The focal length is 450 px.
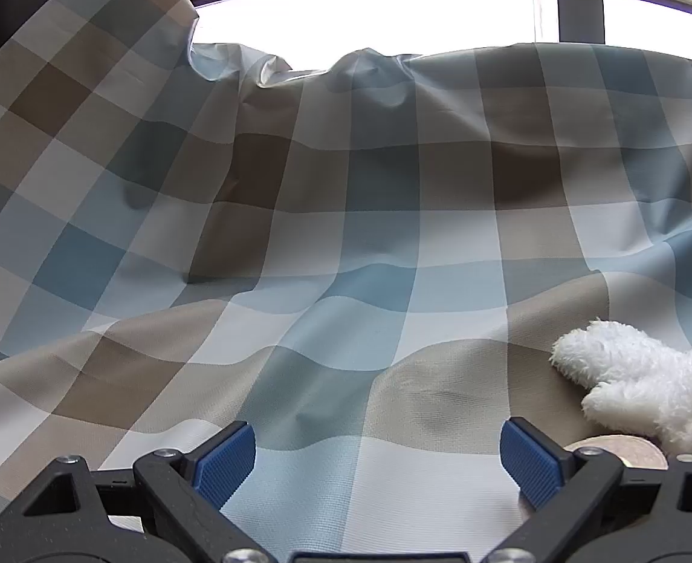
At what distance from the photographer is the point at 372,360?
0.747ft

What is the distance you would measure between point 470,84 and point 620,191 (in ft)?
0.538

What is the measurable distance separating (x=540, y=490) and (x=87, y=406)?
219mm

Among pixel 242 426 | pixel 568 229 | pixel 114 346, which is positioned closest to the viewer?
pixel 242 426

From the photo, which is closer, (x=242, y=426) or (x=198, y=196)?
(x=242, y=426)

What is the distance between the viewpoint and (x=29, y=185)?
1.039 feet

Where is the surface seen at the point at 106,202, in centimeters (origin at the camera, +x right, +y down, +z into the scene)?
(-21.3, -7.4, 35.6)

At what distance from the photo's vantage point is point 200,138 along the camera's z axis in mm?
383

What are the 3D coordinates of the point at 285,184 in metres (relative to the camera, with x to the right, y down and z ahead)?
(-0.052, -0.083, 0.375)

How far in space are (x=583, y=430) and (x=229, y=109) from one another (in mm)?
374

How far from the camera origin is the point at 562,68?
358 millimetres

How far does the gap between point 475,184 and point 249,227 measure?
0.625ft

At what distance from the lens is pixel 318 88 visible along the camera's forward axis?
38.1 centimetres

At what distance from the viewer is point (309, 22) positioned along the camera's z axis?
64.7 centimetres

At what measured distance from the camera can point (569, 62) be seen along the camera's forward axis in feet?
1.172

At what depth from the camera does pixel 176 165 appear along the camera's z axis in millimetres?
380

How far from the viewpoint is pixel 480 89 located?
0.372 metres

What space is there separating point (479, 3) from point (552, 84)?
329 mm

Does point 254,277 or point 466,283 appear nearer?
point 466,283

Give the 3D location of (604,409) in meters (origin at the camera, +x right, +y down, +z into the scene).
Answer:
(0.102, 0.049, 0.152)

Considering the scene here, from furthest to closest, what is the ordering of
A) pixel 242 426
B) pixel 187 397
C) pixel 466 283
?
pixel 466 283
pixel 187 397
pixel 242 426

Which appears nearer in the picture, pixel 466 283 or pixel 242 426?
pixel 242 426

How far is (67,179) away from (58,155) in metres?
0.026
